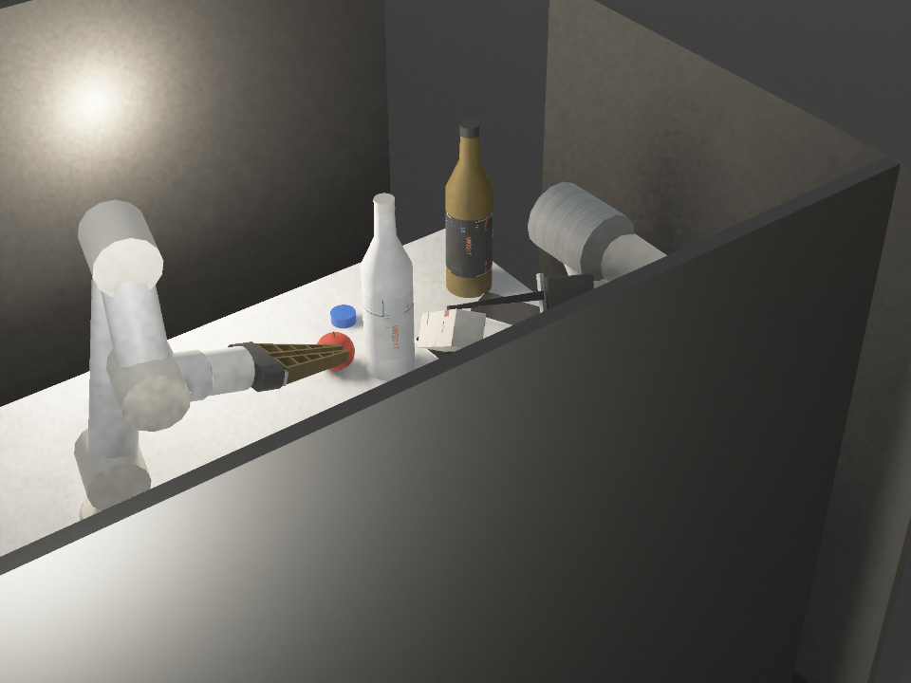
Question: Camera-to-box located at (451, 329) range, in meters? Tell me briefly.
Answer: 1.81 m from the camera.

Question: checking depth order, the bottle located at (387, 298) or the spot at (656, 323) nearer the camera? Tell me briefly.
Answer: Looks like the spot at (656, 323).

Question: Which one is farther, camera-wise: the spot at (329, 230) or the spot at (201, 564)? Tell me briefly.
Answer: The spot at (329, 230) is more distant.

